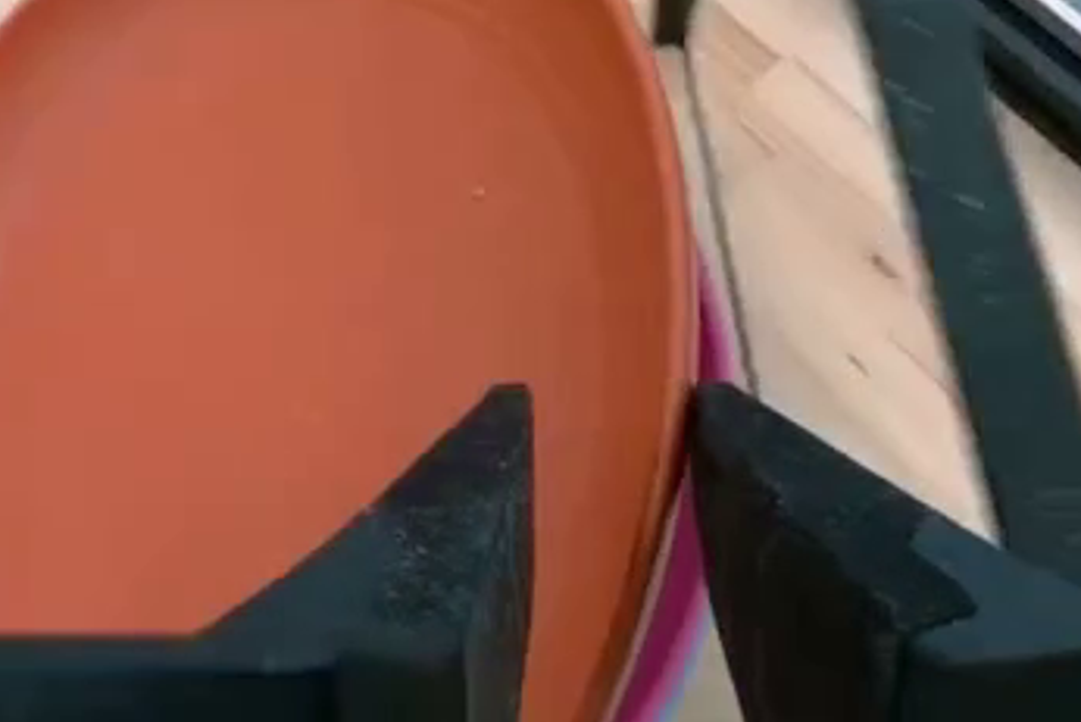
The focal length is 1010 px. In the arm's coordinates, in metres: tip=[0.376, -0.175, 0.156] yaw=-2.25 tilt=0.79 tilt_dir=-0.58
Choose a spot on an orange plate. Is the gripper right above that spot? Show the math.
Orange plate: at (279, 207)
Where the gripper would land: (626, 443)
Offset right in the image ≈ -0.059 m
Offset up in the image ≈ 0.051 m
Image right, in the arm's axes = (cos(yaw), sin(yaw)) = (cos(-2.25), sin(-2.25)) = (-0.628, -0.778)
Image up, in the arm's axes = (-sin(yaw), cos(yaw)) = (0.778, -0.628)
Move = offset right × image right + offset up × image up = -0.059 × (-0.628, -0.778) + 0.051 × (0.778, -0.628) = (0.077, 0.014) m
Goal = tip + move = (0.376, -0.175) + (0.077, 0.014) = (0.453, -0.161) m
Length of the move = √(0.077² + 0.014²) = 0.078 m
Lined up (within 0.02 m)? 0.078 ≥ 0.02, so no
